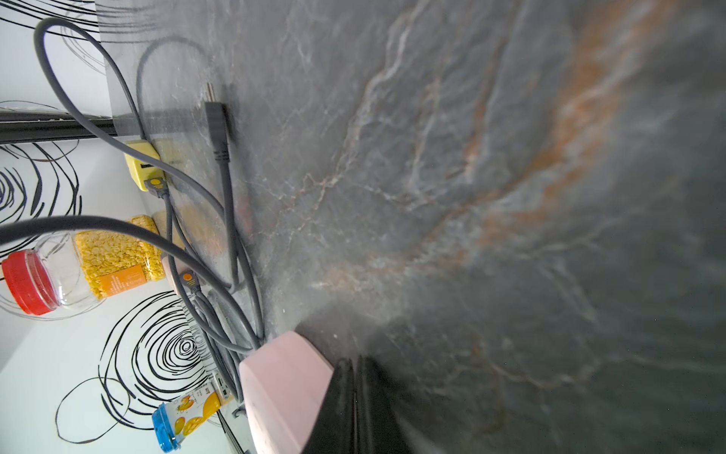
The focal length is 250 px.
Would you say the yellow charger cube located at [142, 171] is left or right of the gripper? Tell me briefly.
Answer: Left, I think.
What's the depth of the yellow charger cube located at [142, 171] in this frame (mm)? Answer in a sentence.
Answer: I'd say 276 mm.
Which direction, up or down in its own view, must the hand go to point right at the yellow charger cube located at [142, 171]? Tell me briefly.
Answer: Up, as the camera sees it.
